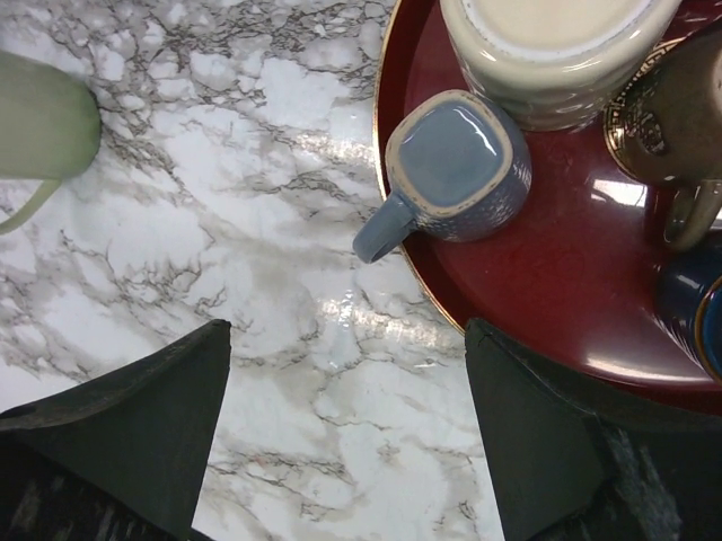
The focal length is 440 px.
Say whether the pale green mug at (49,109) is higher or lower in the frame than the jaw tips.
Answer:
Higher
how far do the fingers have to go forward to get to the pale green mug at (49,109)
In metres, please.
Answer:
0.198 m
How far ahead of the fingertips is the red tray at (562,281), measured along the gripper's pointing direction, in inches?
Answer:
2.8 in
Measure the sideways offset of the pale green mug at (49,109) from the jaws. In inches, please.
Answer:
8.2 in left
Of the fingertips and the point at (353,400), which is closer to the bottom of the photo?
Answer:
The point at (353,400)
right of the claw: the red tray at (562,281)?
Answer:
Yep
